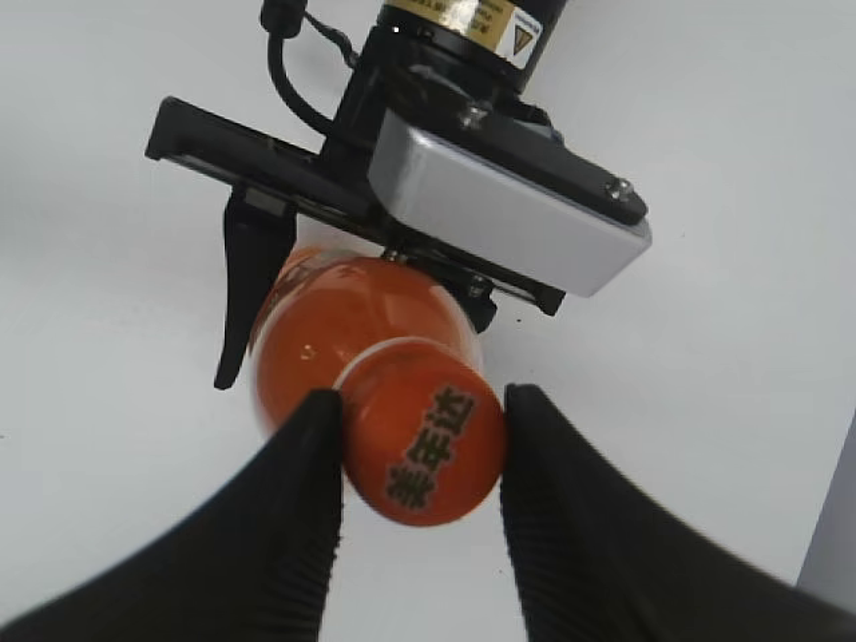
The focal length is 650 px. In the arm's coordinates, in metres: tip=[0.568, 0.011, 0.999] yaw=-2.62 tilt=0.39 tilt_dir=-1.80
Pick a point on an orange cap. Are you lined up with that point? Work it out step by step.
Orange cap: at (425, 448)
Going straight down, the gripper lands at: (424, 435)
Offset right in the image ≈ -0.003 m
Offset up in the image ≈ 0.001 m
Image right, in the arm's axes = (cos(yaw), sin(yaw)) = (cos(-2.62), sin(-2.62)) = (-0.867, -0.498)
Image up, in the arm's axes = (-sin(yaw), cos(yaw)) = (0.498, -0.867)
Move = offset right × image right + offset up × image up = -0.003 × (-0.867, -0.498) + 0.001 × (0.498, -0.867) = (0.003, 0.001) m
Goal = tip + move = (0.568, 0.011) + (0.003, 0.001) = (0.571, 0.012) m
Distance to move = √(0.003² + 0.001²) = 0.003 m
Lined up (within 0.02 m)? 0.003 < 0.02, so yes
